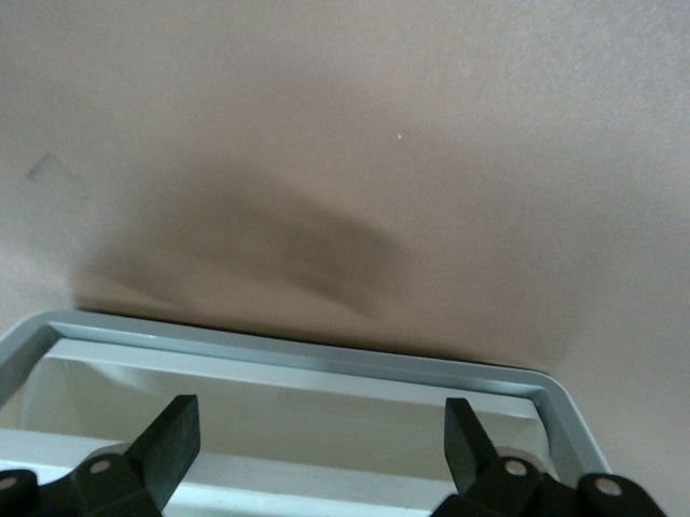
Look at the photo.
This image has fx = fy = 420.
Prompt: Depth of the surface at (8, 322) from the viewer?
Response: 23.5 cm

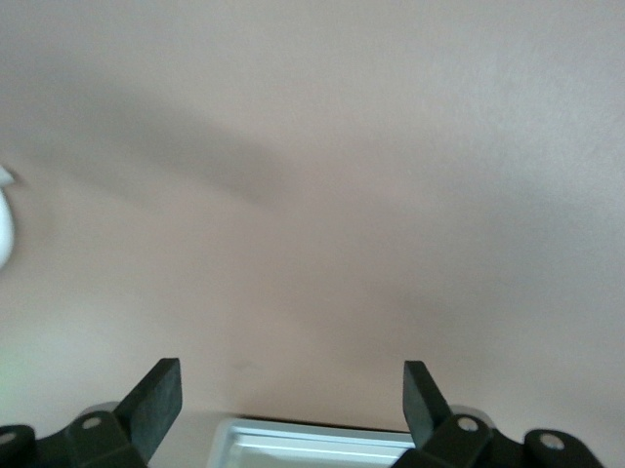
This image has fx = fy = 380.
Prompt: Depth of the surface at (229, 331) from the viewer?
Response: 37.3 cm

